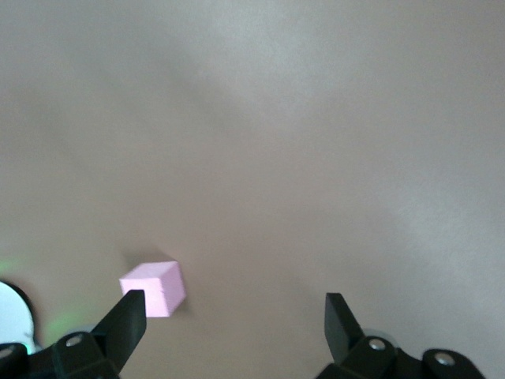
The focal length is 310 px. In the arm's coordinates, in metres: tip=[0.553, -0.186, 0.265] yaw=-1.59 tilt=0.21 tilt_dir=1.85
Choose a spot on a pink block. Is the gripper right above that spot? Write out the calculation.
Pink block: pixel (160, 278)
Where the gripper would land: (286, 208)
Offset right in the image ≈ -0.168 m
Offset up in the image ≈ -0.092 m
Image right, in the arm's axes = (cos(yaw), sin(yaw)) = (cos(-1.59), sin(-1.59)) = (-0.019, -1.000)
Image up, in the arm's axes = (-sin(yaw), cos(yaw)) = (1.000, -0.019)
Move = offset right * image right + offset up * image up = -0.168 * (-0.019, -1.000) + (-0.092) * (1.000, -0.019) = (-0.089, 0.170) m
New position = tip + move = (0.553, -0.186) + (-0.089, 0.170) = (0.464, -0.016) m
Distance to move = sqrt((-0.089)^2 + 0.170^2) = 0.192 m
Lined up (within 0.02 m)? 0.192 >= 0.02, so no
